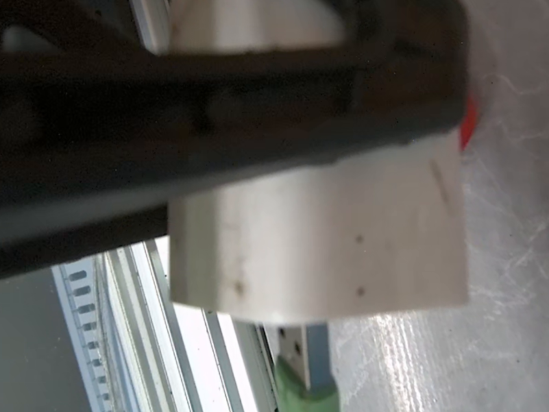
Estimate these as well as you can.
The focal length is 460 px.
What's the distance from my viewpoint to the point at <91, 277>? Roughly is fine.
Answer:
Looks like 0.30 meters.
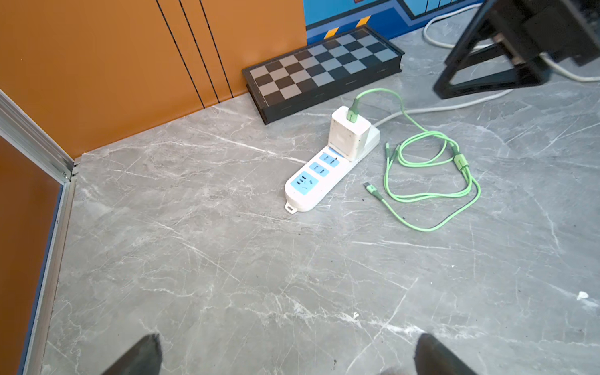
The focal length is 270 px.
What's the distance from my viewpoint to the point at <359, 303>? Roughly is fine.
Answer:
Looks like 0.33 meters.
